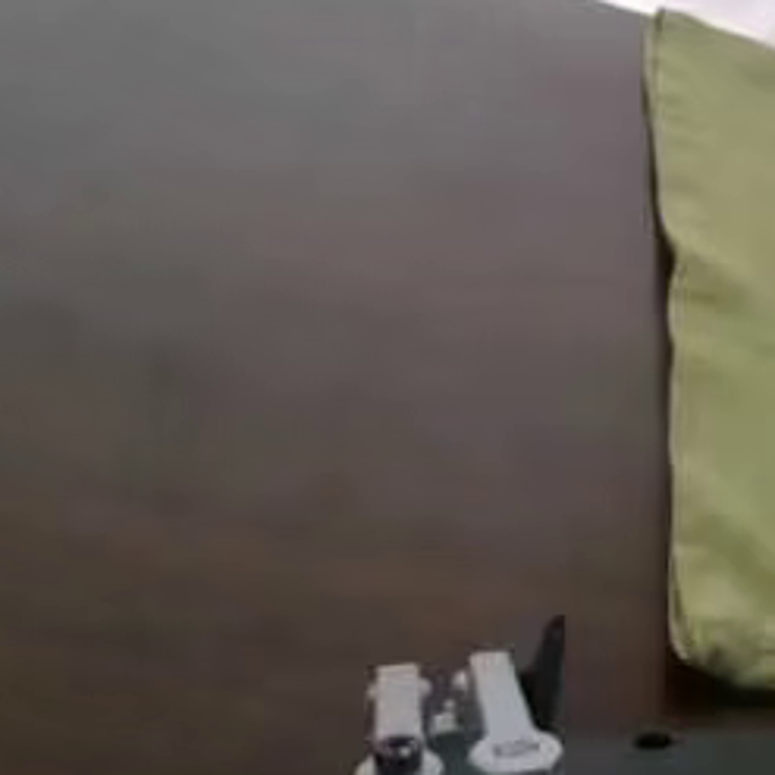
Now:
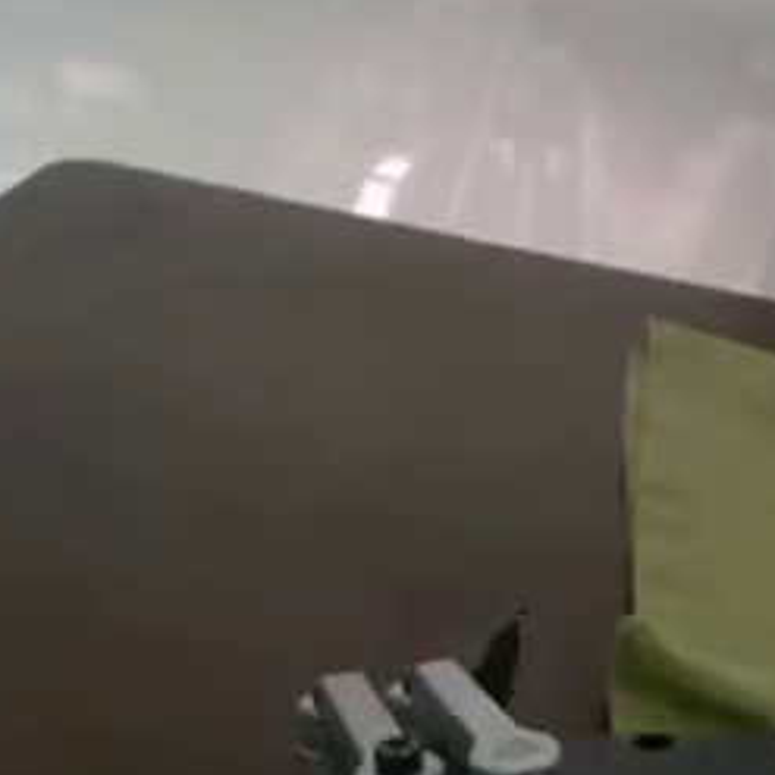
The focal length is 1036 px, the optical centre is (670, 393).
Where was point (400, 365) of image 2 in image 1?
[439, 69]
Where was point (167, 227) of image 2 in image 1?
out of view
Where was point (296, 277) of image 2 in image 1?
out of view
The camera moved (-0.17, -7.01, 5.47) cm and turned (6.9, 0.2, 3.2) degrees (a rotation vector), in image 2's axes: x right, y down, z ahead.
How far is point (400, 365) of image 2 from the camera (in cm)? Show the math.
Match in image 1: (439, 69)
Lens distortion: small
With the camera's turn undone = (439, 69) rotated by (-6.9, -0.2, -3.2) degrees = (428, 214)
Parallax in y = 214 - 365 = -151 px
Pixels from centre = 214 - 393 = -179 px
Depth = (focal length * move down - pixels from centre * move ahead) / parallax = (1036 * (-7.01) - (-179) * 5.47) / (-151) = (-7262.36 - (-979.13)) / (-151) = -6283.23 / (-151) = 41.6 cm
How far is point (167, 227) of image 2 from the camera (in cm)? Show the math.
Match in image 1: out of view, so can't triangulate
Depth ≈ 45.8 cm
